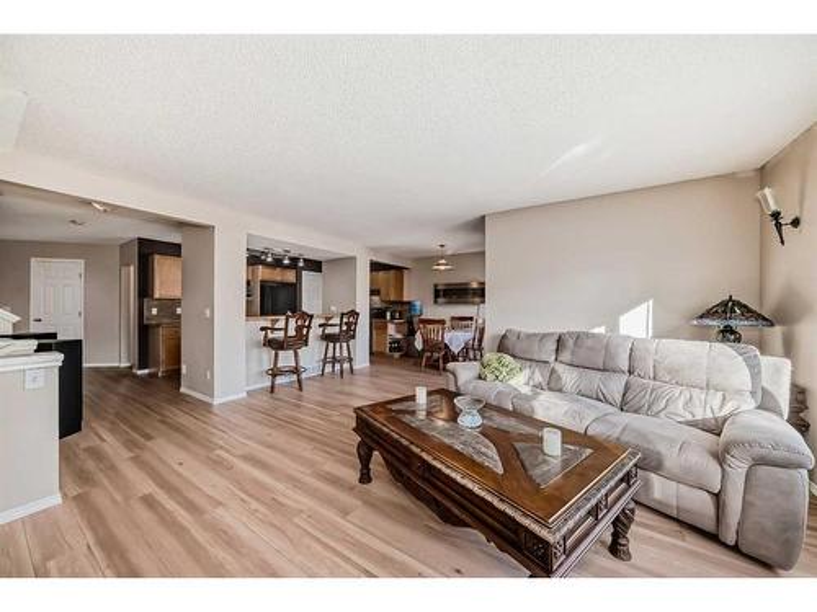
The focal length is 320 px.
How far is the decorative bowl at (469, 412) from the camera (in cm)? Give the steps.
Opposite edges: (469, 395), (469, 429)
True span ~ 20.0 cm
Span in the image = 429 - 395 = 34 px
Distance = focal length * true span / span in the image = 320 * 20.0 / 34 = 188.2 cm
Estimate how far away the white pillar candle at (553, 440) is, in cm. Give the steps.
Opposite edges: (552, 427), (552, 456)
True span ~ 13.4 cm
Span in the image = 456 - 427 = 29 px
Distance = focal length * true span / span in the image = 320 * 13.4 / 29 = 147.9 cm
